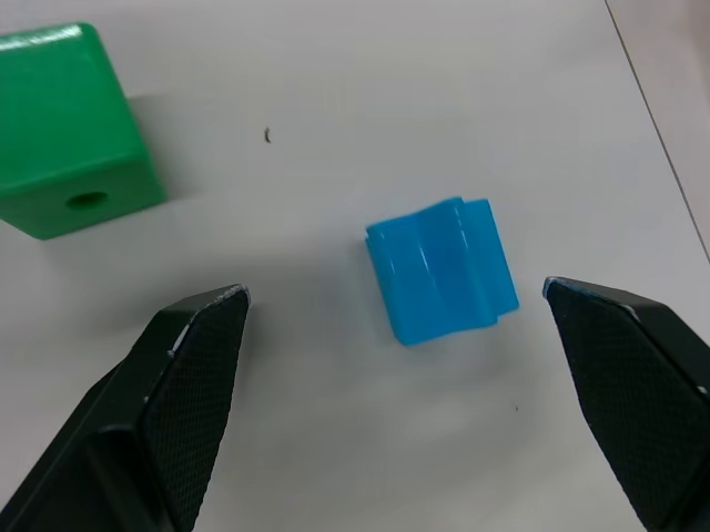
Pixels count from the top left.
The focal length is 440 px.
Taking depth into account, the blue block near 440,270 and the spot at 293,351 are 4.1 centimeters apart.
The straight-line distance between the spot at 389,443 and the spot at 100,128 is 9.5 centimeters.
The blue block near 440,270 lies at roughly 10.2 centimeters from the camera.
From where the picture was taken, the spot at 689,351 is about 6.4 centimeters away.
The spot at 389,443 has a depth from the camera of 10.9 centimeters.
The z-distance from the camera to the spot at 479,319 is 9.9 centimeters.
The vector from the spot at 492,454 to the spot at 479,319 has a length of 4.1 centimeters.
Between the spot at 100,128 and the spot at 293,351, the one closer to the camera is the spot at 100,128.
